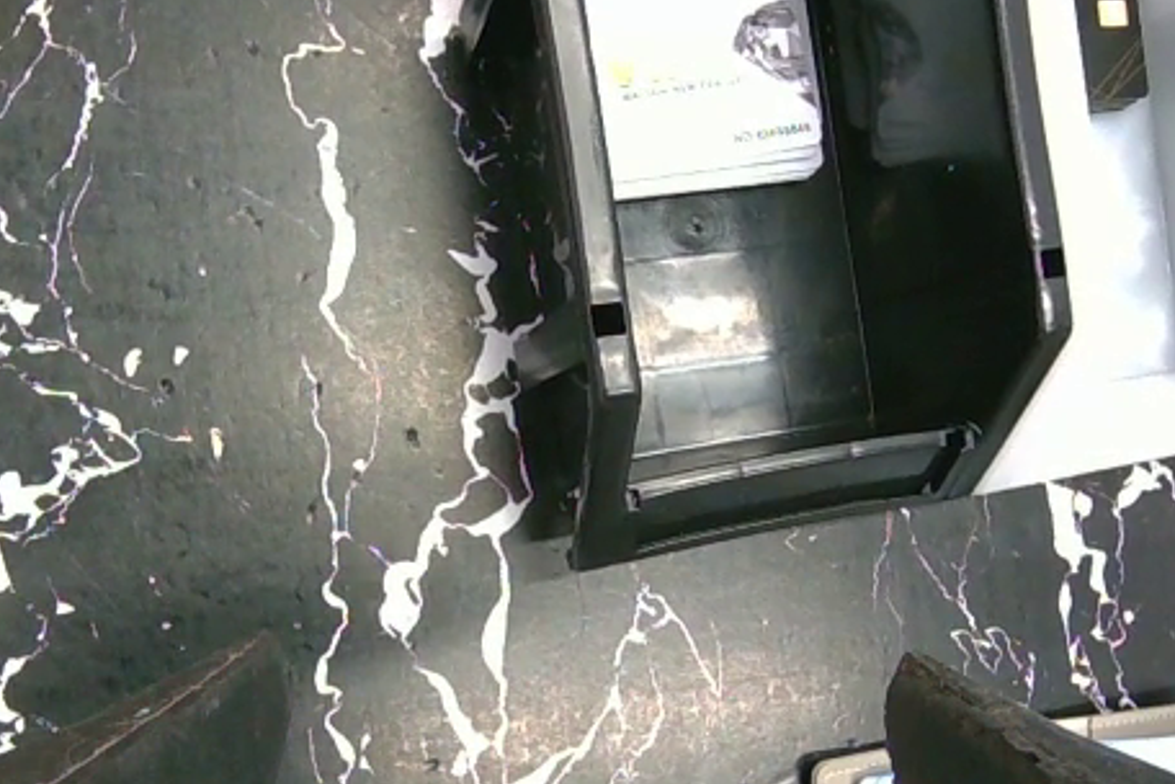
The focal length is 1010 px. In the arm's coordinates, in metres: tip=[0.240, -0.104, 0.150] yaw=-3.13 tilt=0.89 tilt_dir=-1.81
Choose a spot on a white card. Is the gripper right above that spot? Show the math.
White card: at (697, 68)
Where the gripper would land: (446, 596)
Offset right in the image ≈ 0.068 m
Offset up in the image ≈ 0.148 m
Image right, in the arm's axes = (cos(yaw), sin(yaw)) = (cos(-3.13), sin(-3.13)) = (-1.000, -0.012)
Image up, in the arm's axes = (-sin(yaw), cos(yaw)) = (0.012, -1.000)
Move = offset right × image right + offset up × image up = 0.068 × (-1.000, -0.012) + 0.148 × (0.012, -1.000) = (-0.066, -0.149) m
Goal = tip + move = (0.240, -0.104) + (-0.066, -0.149) = (0.174, -0.253) m
Distance to move = √((-0.066)² + (-0.149)²) = 0.163 m
Lined up (within 0.02 m)? 0.163 ≥ 0.02, so no
